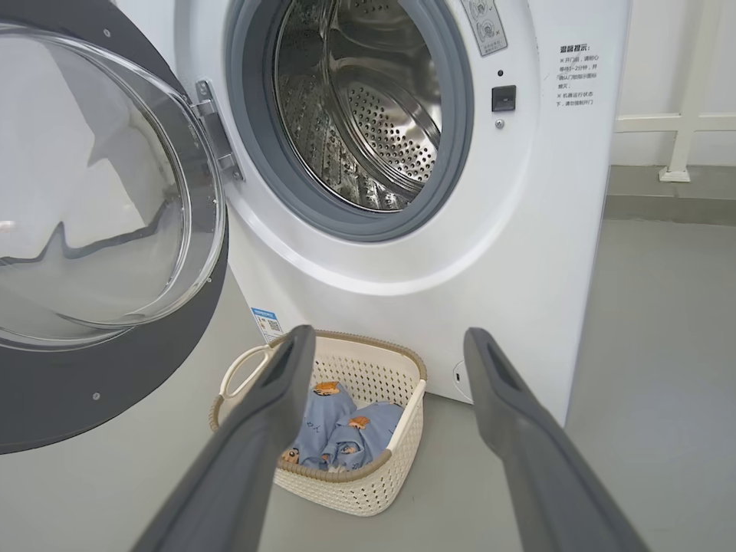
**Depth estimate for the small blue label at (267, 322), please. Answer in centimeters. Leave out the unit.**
75.7

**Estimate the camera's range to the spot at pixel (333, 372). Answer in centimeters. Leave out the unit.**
65.8

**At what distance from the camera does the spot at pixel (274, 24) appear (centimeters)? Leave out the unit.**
45.9

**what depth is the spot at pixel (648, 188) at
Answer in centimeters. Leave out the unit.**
96.1

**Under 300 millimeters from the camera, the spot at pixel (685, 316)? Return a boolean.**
False

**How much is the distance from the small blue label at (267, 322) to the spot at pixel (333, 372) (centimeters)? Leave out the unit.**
18.6

